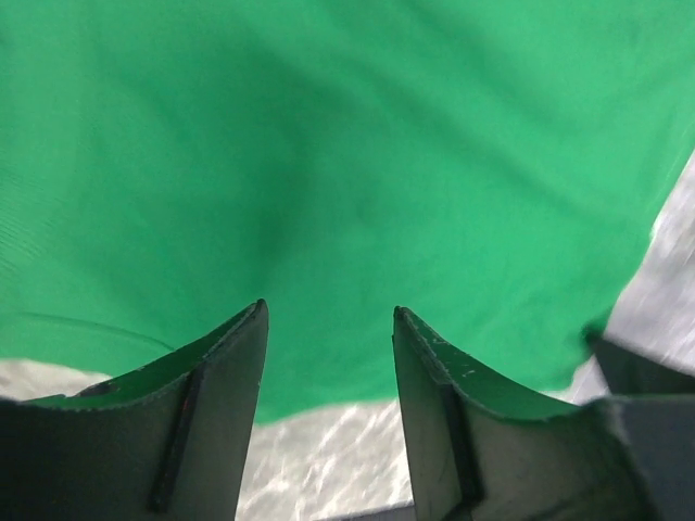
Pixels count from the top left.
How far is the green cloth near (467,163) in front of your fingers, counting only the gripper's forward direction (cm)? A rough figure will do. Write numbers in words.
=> Eleven centimetres.
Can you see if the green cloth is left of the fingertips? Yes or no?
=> No.
